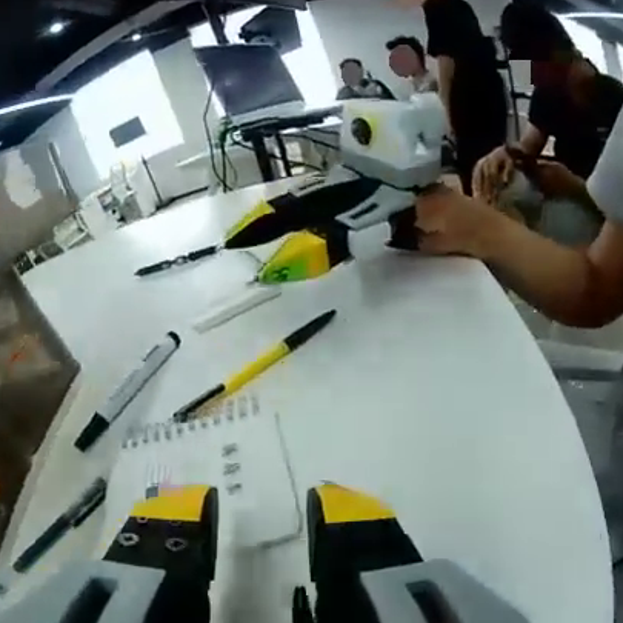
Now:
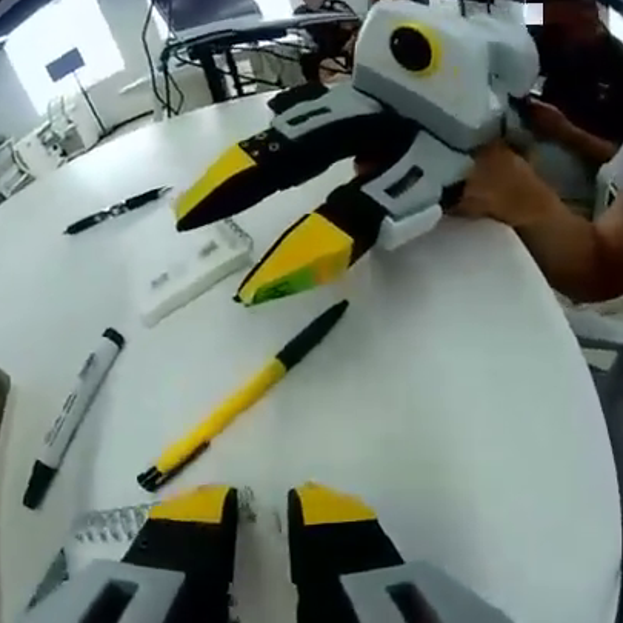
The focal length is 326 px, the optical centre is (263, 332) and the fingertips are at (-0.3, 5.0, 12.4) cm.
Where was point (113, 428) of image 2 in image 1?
[164, 393]
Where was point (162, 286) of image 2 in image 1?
[213, 307]
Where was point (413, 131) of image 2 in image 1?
[376, 186]
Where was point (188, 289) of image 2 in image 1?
[232, 309]
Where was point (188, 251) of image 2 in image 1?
[235, 286]
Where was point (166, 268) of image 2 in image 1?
[217, 297]
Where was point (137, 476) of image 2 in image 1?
[178, 417]
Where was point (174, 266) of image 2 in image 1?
[223, 296]
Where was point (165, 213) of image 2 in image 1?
[218, 260]
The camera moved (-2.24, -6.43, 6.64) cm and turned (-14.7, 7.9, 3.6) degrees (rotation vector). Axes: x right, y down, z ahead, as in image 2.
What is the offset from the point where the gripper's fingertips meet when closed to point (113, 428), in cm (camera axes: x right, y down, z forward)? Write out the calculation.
In image 1: (164, 393)
Lens distortion: noticeable, but triangulation still works here
With the camera's turn undone = (164, 393) rotated by (14.7, -7.9, -3.6) degrees = (116, 317)
Parallax in y = 317 - 428 = -111 px
Pixels from centre = 317 - 332 = -15 px
Depth = (focal length × move down - pixels from centre × move ahead) / parallax = (326 × (-6.43) - (-15) × 6.64) / (-111) = (-2096.18 - (-99.6)) / (-111) = -1996.58 / (-111) = 18.0 cm
Right of the camera ≈ -9.3 cm
Down from the camera ≈ 5.9 cm
Offset = (right, down, depth) - fingertips = (-9.3, 5.9, 18.0) - (-0.3, 5.0, 12.4) = (-9.0, 0.9, 5.6) cm
Between the fingers? no
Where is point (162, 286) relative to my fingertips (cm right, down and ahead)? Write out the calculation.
In image 1: (213, 307)
Lens distortion: small
With the camera's turn undone = (213, 307) rotated by (14.7, -7.9, -3.6) degrees = (157, 222)
Parallax in y = 222 - 286 = -64 px
Pixels from centre = 222 - 332 = -110 px
Depth = (focal length × move down - pixels from centre × move ahead) / parallax = (326 × (-6.43) - (-110) × 6.64) / (-64) = (-2096.18 - (-730.4)) / (-64) = -1365.78 / (-64) = 21.3 cm
Right of the camera ≈ -6.9 cm
Down from the camera ≈ -3.1 cm
Offset = (right, down, depth) - fingertips = (-6.9, -3.1, 21.3) - (-0.3, 5.0, 12.4) = (-6.6, -8.1, 8.9) cm
Between the fingers? no
